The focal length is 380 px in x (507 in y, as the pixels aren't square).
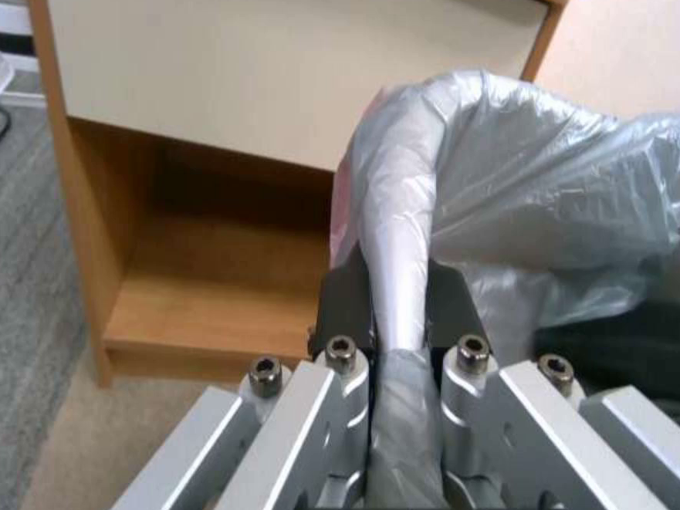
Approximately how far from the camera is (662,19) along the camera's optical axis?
2.222ft

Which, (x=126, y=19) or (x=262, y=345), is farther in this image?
(x=262, y=345)

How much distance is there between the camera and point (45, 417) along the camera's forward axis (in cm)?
43.0

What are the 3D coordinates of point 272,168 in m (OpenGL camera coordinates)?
(-0.120, 0.115, -0.675)

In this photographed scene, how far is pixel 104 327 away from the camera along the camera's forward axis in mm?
428

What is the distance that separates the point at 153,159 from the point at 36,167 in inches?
10.44

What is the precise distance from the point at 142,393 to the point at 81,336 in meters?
0.108

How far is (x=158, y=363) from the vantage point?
18.65 inches

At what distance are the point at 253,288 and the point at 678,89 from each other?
0.903m

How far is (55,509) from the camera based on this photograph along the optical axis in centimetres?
38.3

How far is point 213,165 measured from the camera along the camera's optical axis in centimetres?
65.8

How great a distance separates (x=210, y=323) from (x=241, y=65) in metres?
0.271

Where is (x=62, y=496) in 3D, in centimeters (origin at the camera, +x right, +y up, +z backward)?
(-28.4, -18.5, -39.0)

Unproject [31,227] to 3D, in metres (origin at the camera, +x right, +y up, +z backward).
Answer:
(-0.470, 0.031, -0.582)

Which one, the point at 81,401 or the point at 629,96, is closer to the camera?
the point at 81,401

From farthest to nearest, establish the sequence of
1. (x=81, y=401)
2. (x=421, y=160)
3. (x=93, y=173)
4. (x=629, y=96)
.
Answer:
1. (x=629, y=96)
2. (x=81, y=401)
3. (x=93, y=173)
4. (x=421, y=160)

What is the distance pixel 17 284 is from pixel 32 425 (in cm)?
17.7

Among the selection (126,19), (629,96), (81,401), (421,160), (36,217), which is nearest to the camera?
(421,160)

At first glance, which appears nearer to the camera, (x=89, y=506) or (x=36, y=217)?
(x=89, y=506)

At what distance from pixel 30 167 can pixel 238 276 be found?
43.2 centimetres

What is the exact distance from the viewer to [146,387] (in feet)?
1.567

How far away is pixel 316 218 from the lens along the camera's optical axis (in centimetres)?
65.9

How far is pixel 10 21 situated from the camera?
31.30 inches
